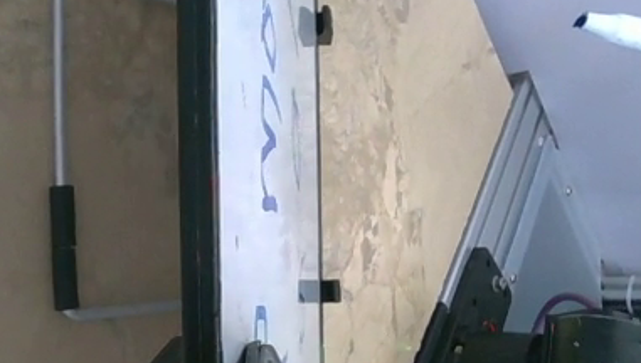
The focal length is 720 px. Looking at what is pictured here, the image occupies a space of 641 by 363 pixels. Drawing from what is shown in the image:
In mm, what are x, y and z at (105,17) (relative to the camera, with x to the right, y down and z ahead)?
(-99, -75, 330)

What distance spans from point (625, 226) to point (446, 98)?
0.331 meters

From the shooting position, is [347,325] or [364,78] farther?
[364,78]

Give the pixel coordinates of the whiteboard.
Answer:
(283, 29)

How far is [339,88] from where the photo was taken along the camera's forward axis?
0.473m

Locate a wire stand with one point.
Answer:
(64, 231)

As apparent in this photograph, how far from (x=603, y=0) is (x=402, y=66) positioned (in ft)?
0.676

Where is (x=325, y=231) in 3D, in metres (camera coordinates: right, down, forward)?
(0.002, 0.031, 0.448)

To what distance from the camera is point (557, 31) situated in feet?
2.180

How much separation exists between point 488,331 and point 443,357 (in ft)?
0.133

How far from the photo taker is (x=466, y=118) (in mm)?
619

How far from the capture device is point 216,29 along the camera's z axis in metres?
0.114

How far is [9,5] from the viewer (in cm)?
29.1

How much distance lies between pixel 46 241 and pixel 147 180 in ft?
0.203

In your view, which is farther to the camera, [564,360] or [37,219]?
[564,360]

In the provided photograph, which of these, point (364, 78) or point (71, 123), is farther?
point (364, 78)

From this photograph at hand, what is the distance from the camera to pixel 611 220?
80.7 cm

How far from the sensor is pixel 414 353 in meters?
0.523

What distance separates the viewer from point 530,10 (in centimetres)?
66.1
